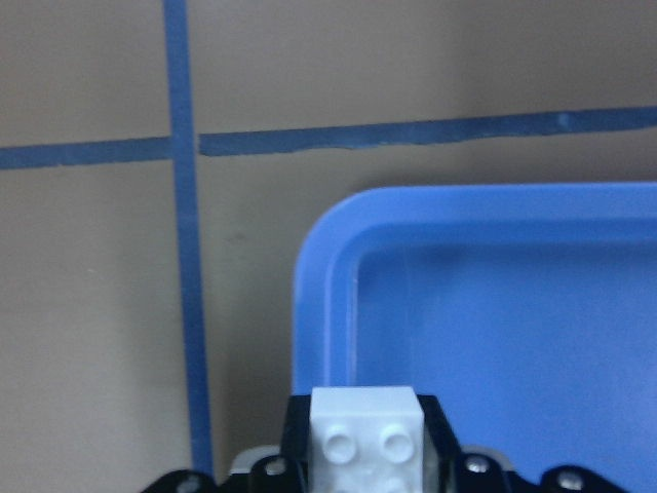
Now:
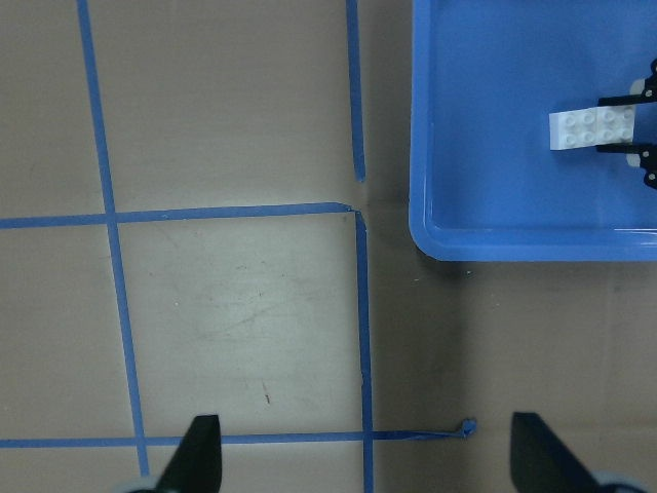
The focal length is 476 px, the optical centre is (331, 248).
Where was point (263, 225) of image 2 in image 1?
out of view
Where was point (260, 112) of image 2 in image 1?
[28, 468]
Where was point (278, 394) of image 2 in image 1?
out of view
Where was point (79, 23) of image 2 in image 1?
out of view
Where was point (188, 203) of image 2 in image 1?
out of view
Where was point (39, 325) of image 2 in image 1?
out of view
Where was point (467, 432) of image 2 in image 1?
out of view
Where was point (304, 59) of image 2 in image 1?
[106, 376]
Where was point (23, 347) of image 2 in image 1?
out of view
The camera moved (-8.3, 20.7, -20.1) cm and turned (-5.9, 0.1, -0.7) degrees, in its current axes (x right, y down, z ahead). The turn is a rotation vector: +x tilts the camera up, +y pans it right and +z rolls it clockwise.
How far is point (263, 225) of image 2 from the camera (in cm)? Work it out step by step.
Match in image 1: out of view, so can't triangulate
Depth by eye ~ 46.0 cm
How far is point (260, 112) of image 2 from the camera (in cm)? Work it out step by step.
Match in image 1: (28, 468)
Lens distortion: small
Corrected for the turn = (28, 468) rotated by (5.9, -0.1, 0.7) degrees = (37, 408)
Shift in y = 408 - 112 = 296 px
Pixels from centre = 408 - 248 = 160 px
Depth = (focal length * move down - pixels from centre * move ahead) / shift = (476 * 20.7 - 160 * (-20.1)) / 296 = (9853.2 - (-3216)) / 296 = 13069.2 / 296 = 44.2 cm
